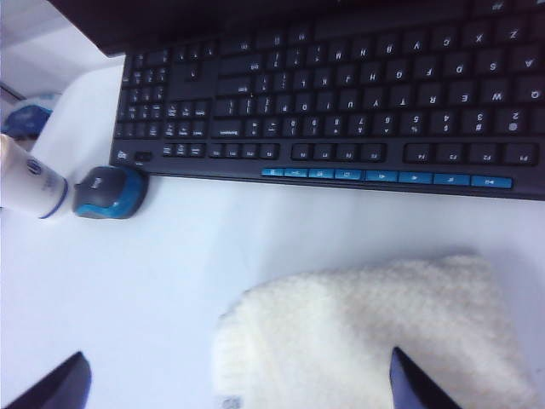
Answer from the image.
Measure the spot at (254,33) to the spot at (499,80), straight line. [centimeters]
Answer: 21.0 cm
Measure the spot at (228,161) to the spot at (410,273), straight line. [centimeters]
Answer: 19.6 cm
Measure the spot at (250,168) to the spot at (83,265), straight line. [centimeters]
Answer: 22.5 cm
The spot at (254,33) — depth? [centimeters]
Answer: 35.4 cm
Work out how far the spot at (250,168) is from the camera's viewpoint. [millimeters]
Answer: 337 mm
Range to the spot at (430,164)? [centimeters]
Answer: 25.9 cm
